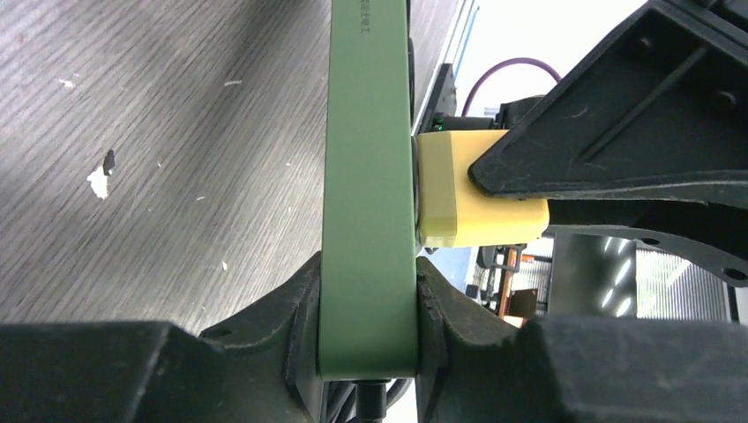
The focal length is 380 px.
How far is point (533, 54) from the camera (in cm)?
62.8
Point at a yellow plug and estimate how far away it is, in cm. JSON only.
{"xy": [466, 219], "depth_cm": 12.9}
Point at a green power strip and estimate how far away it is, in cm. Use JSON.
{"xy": [367, 301], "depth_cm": 10.9}
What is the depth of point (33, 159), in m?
0.096
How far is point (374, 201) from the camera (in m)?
0.120
